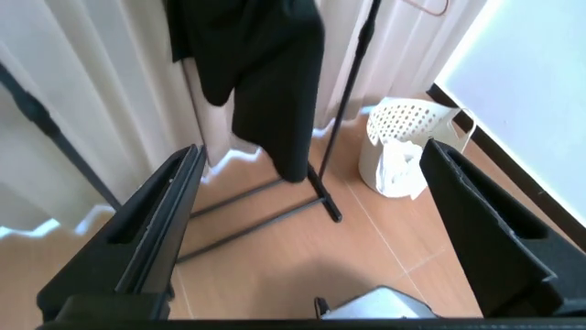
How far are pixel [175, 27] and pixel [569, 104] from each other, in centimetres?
153.7 centimetres
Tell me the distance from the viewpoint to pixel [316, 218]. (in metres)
1.348 metres
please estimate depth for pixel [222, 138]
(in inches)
51.7 inches
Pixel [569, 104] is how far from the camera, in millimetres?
1238 millimetres
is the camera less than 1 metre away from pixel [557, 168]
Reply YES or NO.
NO
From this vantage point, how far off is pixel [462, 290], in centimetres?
122.1 centimetres
